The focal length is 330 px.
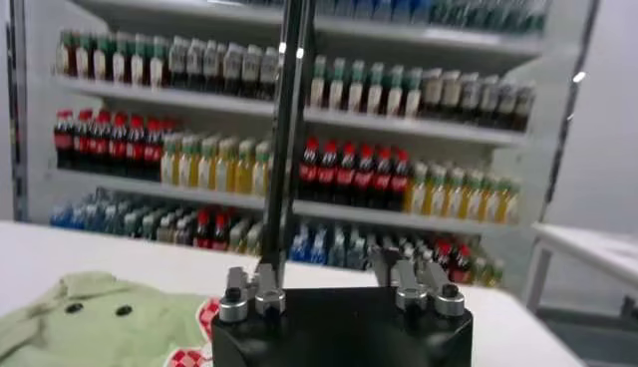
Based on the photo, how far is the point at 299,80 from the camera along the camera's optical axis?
1.125 m

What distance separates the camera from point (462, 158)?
1588 mm

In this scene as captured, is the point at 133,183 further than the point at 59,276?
Yes

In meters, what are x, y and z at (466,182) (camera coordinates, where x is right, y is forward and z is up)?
(0.565, 1.278, 0.030)

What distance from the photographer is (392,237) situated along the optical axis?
1.461m

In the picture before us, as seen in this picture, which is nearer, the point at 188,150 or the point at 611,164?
the point at 188,150

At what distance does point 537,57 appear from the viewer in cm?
124.8

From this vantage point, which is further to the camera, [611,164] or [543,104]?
[611,164]

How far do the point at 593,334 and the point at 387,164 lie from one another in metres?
1.839

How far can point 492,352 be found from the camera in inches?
15.63

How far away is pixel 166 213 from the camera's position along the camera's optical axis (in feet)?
4.699

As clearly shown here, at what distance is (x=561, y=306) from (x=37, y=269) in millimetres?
2544

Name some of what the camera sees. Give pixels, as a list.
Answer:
- shirt (100,319)

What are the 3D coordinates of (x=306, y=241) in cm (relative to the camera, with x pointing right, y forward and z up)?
(-6.0, 134.9, -21.3)

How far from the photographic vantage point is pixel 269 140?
155.2 cm

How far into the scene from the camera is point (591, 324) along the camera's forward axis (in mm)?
2051

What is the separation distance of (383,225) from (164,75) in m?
1.110

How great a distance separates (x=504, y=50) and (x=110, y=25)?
172.7cm
